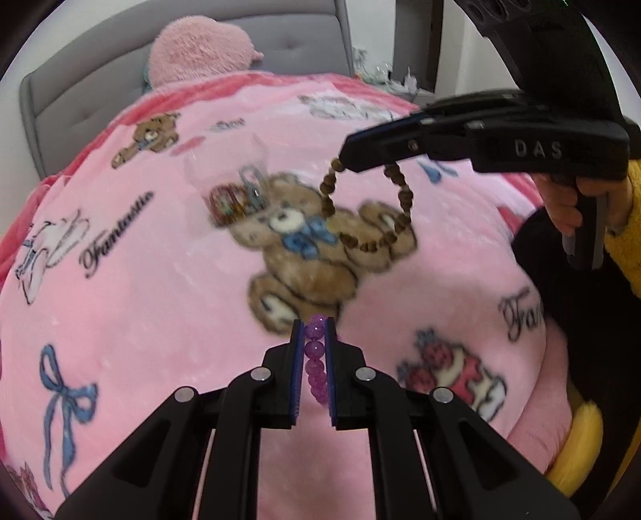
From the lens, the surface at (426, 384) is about 0.163 m away.
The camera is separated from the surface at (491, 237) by 0.261 m.
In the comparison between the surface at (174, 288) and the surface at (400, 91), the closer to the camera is the surface at (174, 288).
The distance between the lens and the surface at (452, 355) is 0.175 m.
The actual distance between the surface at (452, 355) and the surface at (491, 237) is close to 0.182 m.
